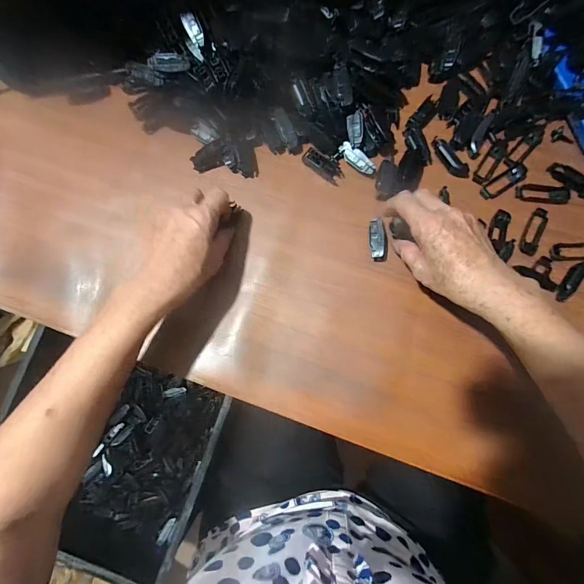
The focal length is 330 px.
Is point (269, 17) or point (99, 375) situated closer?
point (99, 375)

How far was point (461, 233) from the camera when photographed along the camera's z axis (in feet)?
0.952

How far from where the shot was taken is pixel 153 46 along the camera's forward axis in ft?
1.303

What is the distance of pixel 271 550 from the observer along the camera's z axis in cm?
29.9

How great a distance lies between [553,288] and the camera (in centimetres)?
37.2

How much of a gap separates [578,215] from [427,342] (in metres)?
0.235

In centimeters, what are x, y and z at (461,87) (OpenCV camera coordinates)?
(20.7, -25.1, 40.8)

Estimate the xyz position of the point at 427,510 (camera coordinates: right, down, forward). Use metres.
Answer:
(0.197, 0.319, 0.486)

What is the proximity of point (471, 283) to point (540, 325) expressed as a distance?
5.6cm

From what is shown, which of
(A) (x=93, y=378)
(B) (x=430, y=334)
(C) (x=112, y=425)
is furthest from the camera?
(C) (x=112, y=425)

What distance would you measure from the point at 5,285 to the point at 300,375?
356mm

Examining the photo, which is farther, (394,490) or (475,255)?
(394,490)

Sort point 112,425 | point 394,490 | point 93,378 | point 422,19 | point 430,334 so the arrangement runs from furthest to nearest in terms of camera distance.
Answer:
point 112,425 > point 394,490 > point 422,19 > point 430,334 > point 93,378

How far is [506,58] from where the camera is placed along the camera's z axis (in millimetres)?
406

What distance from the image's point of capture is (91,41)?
1.275ft

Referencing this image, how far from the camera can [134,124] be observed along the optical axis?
0.412 meters

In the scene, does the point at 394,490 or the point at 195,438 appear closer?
the point at 394,490

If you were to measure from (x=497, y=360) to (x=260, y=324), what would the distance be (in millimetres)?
254

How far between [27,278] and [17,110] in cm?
22.3

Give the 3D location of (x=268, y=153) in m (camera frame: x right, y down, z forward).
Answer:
(-0.029, -0.168, 0.405)

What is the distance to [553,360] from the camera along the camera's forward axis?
0.245m

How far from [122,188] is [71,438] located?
0.281 metres

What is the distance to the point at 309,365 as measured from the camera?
360mm
